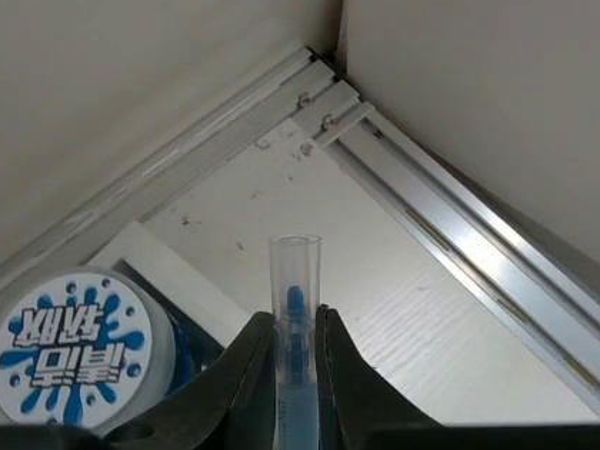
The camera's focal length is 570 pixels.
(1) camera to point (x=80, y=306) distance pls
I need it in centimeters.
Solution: about 19.6 cm
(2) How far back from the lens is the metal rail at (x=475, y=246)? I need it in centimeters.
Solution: about 39.2 cm
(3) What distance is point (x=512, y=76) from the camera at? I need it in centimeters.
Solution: about 34.0 cm
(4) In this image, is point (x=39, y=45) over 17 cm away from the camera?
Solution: yes
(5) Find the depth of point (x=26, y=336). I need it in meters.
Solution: about 0.194 m
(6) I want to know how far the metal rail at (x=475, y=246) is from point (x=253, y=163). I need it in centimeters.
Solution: about 17.0 cm
